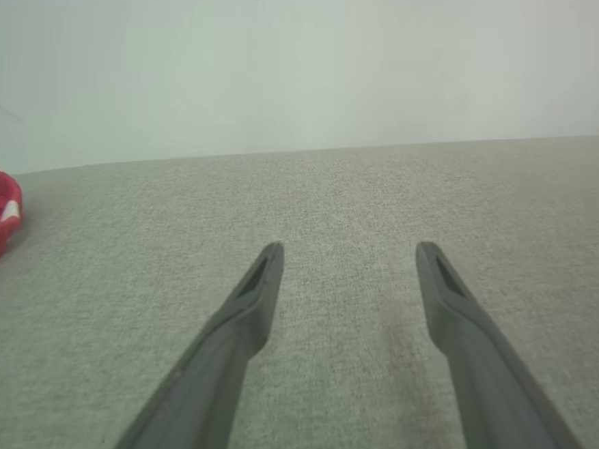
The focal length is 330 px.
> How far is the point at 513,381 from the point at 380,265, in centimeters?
9.8 cm.
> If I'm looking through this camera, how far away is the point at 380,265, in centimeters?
15.4 cm.
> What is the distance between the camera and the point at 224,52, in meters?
0.417 m.
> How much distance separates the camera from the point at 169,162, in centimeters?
30.8 cm.
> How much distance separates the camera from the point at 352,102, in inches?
17.6 in.
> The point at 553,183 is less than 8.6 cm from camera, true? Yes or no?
No.
